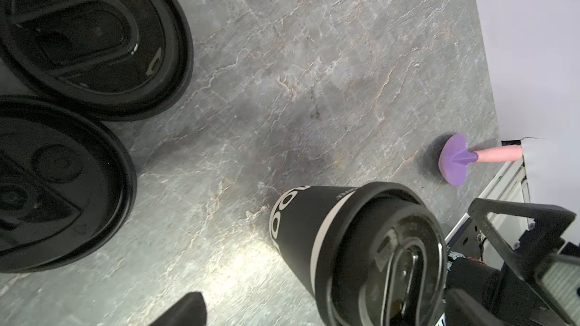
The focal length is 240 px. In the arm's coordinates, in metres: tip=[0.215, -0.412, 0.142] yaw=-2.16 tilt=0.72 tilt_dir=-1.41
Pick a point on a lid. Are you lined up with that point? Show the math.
Lid: pixel (86, 19)
Spot straight below the gripper: (234, 234)
Offset right in the image ≈ -0.083 m
Offset up in the image ≈ 0.122 m
Image right, in the arm's axes = (cos(yaw), sin(yaw)) = (cos(-2.16), sin(-2.16)) = (-0.556, -0.831)
Image up, in the arm's axes = (-sin(yaw), cos(yaw)) = (0.831, -0.556)
Move = offset right × image right + offset up × image up = -0.083 × (-0.556, -0.831) + 0.122 × (0.831, -0.556) = (0.148, 0.001) m
Goal = tip + move = (0.215, -0.412) + (0.148, 0.001) = (0.363, -0.411) m
Length of the move = √(0.148² + 0.001²) = 0.148 m
Lined up (within 0.02 m)? 0.148 ≥ 0.02, so no
